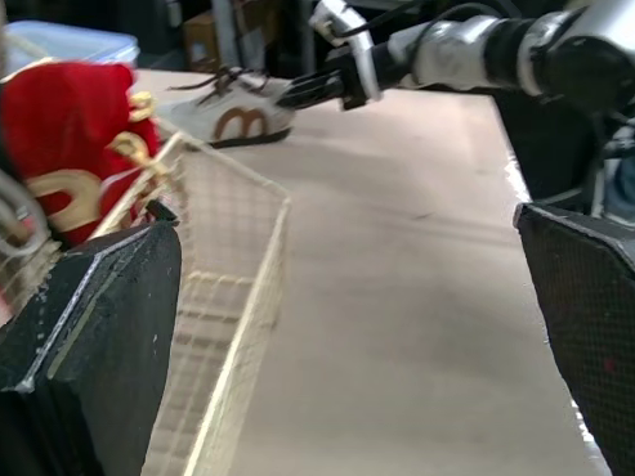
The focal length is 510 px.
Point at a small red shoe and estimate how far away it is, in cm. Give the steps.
Pixel: (61, 126)
Edge pixels: (19, 72), (126, 188)
Size in the image = sqrt((126 - 19)^2 + (188 - 72)^2) = 158 px
Actual size: about 6.9 cm
Distance = focal length * actual size / size in the image = 510 * 6.9 / 158 = 22.3 cm
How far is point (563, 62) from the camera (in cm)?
36.4
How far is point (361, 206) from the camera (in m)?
0.483
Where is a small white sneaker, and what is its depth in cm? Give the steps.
Pixel: (238, 113)
Edge pixels: (220, 71), (227, 145)
Size in the image = sqrt((227 - 220)^2 + (145 - 71)^2) = 74 px
Actual size: about 8.0 cm
Distance = focal length * actual size / size in the image = 510 * 8.0 / 74 = 55.1 cm
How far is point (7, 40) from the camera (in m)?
0.243
